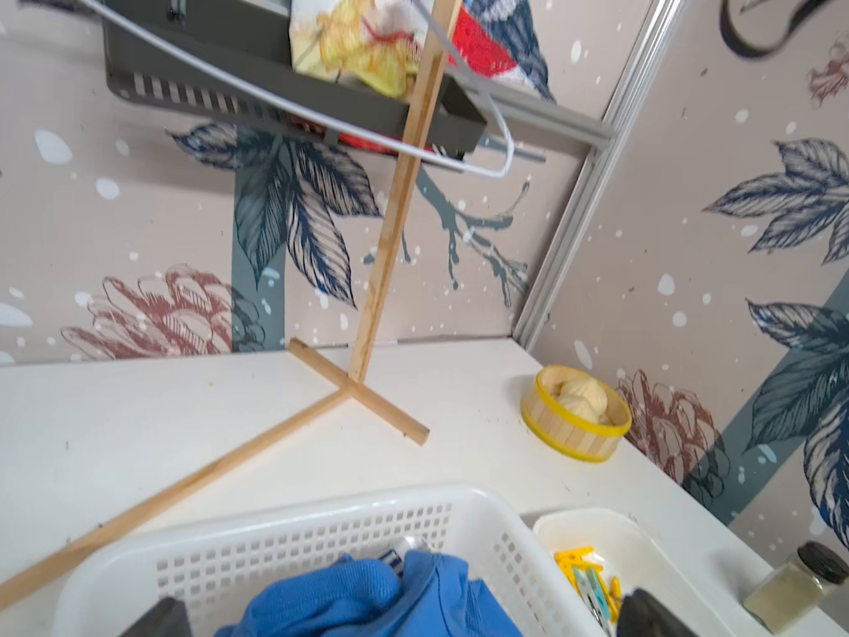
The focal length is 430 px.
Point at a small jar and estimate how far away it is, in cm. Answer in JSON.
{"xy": [790, 586], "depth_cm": 48.2}
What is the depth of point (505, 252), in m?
0.921
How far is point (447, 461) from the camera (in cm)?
59.8
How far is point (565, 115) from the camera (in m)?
0.720
